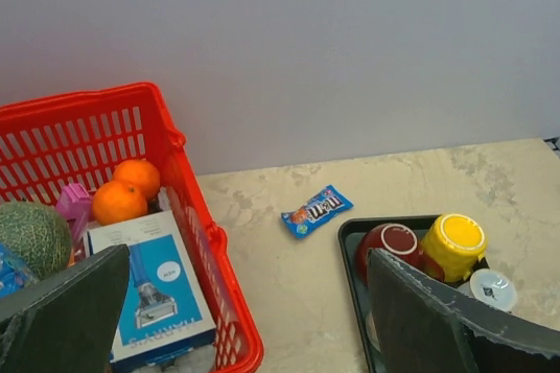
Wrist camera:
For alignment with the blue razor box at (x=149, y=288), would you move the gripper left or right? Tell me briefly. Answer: The answer is left.
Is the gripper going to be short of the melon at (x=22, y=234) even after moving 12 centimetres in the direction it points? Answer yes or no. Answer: yes
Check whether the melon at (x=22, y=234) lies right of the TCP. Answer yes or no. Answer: no
